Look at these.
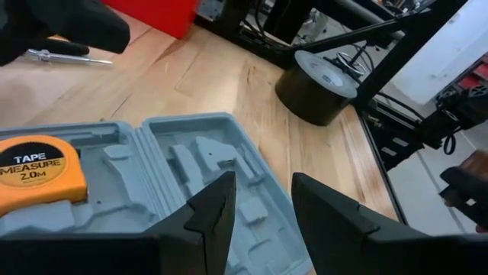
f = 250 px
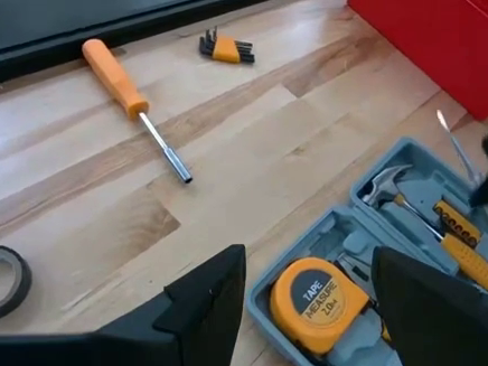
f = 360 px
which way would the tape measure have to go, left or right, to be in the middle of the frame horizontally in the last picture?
Left.
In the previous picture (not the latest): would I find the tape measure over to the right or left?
Left.
